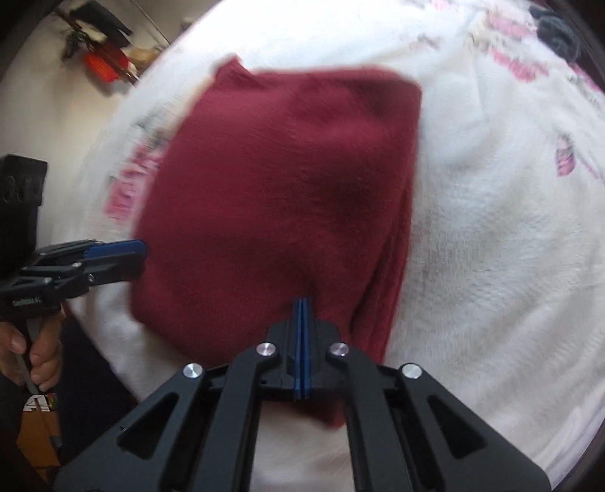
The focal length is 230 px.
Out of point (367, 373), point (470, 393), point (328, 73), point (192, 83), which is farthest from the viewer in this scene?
point (192, 83)

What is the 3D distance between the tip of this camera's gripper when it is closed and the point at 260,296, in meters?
0.029

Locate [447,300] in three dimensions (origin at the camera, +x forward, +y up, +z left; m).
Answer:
(0.140, -0.037, -0.103)

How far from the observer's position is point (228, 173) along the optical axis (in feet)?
0.500

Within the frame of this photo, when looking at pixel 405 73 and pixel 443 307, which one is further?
pixel 405 73

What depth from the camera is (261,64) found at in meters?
0.260

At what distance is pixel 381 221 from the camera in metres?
0.130

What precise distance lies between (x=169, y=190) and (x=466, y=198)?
242 mm

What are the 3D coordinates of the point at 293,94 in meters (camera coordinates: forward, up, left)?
(0.160, 0.126, 0.009)

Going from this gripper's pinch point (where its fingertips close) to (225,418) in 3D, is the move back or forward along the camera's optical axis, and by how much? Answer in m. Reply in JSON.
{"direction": "back", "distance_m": 0.080}

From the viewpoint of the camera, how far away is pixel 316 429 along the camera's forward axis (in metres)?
0.145

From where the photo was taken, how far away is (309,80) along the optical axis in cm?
16.3

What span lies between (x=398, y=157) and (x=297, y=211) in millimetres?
73

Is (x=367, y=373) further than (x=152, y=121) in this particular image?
No

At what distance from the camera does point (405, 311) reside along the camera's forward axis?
0.148 meters

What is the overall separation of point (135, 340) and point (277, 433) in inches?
7.68

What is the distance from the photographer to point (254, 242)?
140 millimetres

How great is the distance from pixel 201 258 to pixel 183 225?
0.101ft

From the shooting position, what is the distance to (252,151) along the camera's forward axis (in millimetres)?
150

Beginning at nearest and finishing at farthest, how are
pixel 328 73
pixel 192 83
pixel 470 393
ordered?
1. pixel 470 393
2. pixel 328 73
3. pixel 192 83

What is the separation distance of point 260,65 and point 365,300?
340 millimetres

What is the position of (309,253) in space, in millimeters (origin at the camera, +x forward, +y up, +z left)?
(131, -3, -3)

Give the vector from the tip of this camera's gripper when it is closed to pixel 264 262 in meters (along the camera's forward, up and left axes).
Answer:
(0.008, 0.028, 0.025)

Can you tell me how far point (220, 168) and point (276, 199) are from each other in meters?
0.055

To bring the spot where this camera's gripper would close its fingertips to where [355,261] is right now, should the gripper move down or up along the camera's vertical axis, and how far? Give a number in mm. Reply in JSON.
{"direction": "up", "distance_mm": 29}

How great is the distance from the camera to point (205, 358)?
5.57 inches
